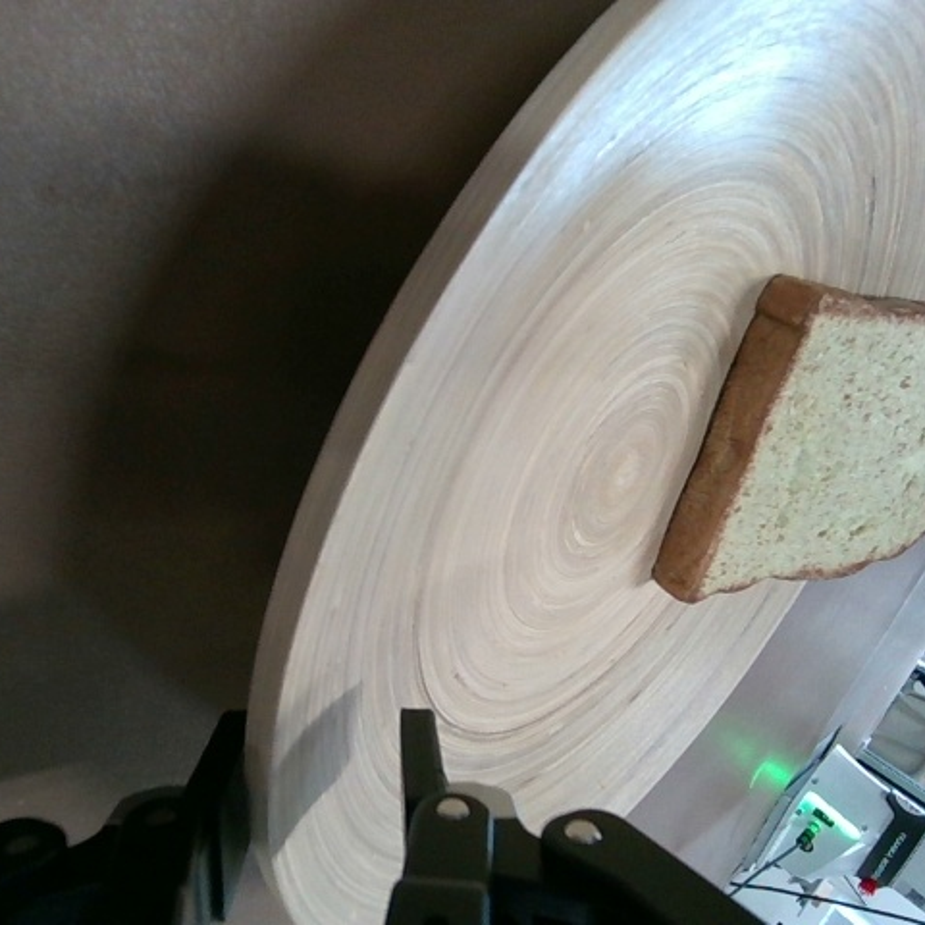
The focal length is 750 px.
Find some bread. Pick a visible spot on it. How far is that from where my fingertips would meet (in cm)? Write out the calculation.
Where the fingertips would meet: pixel (331, 753), depth ≈ 16.4 cm
Bread: pixel (835, 444), depth ≈ 25.7 cm
Ahead = object depth - fingertip depth = 25.7 - 16.4 = 9.3 cm
Right of the fingertips ≈ 16.9 cm
Down from the fingertips ≈ -7.2 cm
Straight-line distance = √(ahead² + right² + down²) = √(9.3² + 16.9² + (-7.2)²) = 20.6 cm
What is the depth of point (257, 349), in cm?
13.8
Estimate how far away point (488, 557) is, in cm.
19.0
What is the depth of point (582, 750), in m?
0.275
